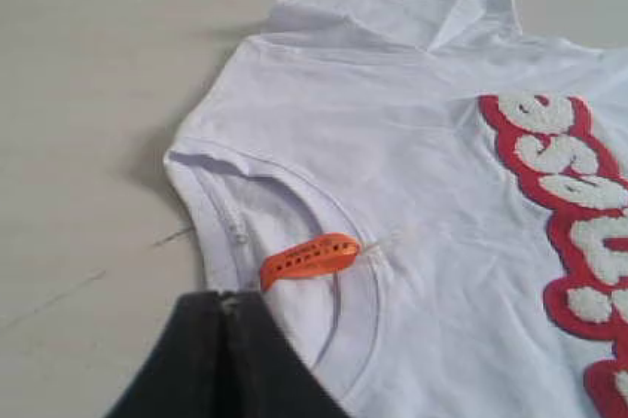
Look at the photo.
if the hand moves 420 millimeters straight ahead, does it still fall short of the ribbed collar at x=362, y=326
Write 1 for yes and 0 for no.
0

How far is the ribbed collar at x=362, y=326 laterally from where the fingertips are? (Unit: millimetres)
The off-center distance of the ribbed collar at x=362, y=326 from the gripper centerline is 69 millimeters to the right.

